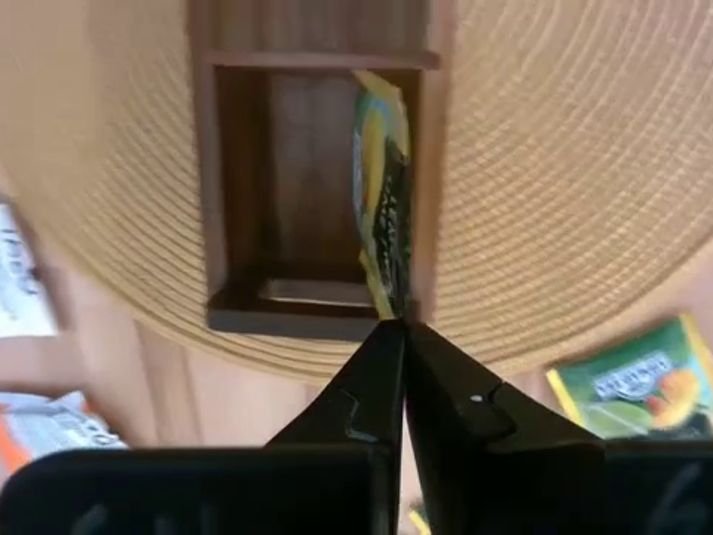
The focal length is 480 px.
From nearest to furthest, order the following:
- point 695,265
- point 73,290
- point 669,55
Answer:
point 669,55, point 695,265, point 73,290

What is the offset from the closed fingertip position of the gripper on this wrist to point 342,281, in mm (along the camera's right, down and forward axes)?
(-18, -13, 79)

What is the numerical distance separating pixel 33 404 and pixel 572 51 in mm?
305

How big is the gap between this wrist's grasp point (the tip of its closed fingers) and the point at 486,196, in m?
0.108

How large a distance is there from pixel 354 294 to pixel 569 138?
0.343 ft

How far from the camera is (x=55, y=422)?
25.5 cm

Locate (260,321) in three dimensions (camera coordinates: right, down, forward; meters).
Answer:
(-0.033, 0.019, 0.165)

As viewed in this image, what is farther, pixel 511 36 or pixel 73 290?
pixel 73 290

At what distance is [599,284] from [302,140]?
13.8 centimetres

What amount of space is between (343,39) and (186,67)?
0.065 m

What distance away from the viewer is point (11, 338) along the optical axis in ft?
0.802

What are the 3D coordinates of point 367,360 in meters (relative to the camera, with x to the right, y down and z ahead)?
(0.002, 0.016, 0.083)

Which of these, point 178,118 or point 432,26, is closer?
point 432,26

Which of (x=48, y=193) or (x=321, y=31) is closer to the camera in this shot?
(x=321, y=31)

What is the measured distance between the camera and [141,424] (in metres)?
0.254

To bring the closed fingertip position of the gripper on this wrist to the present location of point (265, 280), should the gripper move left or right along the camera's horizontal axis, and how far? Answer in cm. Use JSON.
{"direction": "left", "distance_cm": 4.7}

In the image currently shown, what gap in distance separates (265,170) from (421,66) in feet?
0.248

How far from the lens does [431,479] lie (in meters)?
0.083

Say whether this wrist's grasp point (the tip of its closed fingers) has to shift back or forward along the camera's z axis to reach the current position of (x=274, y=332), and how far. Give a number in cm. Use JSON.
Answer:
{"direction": "forward", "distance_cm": 5.8}

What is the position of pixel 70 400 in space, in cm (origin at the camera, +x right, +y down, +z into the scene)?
(-14.9, 7.0, 25.3)

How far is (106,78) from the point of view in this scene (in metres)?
0.200

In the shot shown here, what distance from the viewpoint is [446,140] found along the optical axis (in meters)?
0.189

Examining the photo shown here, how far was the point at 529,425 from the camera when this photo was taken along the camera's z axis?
2.42 inches

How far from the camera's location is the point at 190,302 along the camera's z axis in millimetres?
227

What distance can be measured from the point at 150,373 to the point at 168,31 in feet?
0.521

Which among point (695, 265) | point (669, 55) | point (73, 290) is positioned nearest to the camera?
point (669, 55)

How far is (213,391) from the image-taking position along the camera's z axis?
24.3cm
